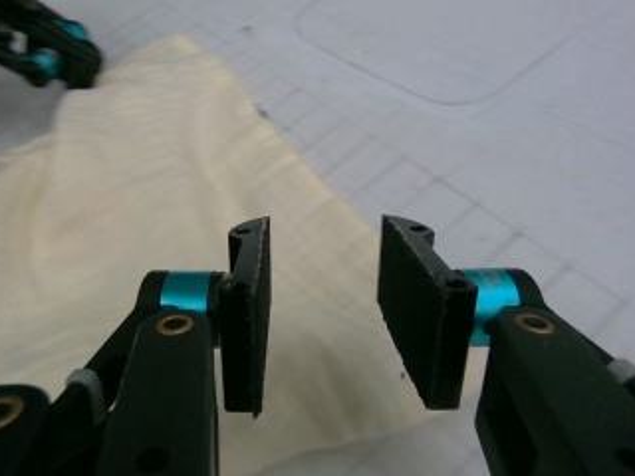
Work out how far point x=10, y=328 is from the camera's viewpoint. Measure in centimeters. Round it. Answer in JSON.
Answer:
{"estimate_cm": 18}
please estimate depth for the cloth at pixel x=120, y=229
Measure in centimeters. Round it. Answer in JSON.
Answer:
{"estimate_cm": 20}
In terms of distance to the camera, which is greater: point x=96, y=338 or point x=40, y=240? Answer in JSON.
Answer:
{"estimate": "point x=40, y=240"}
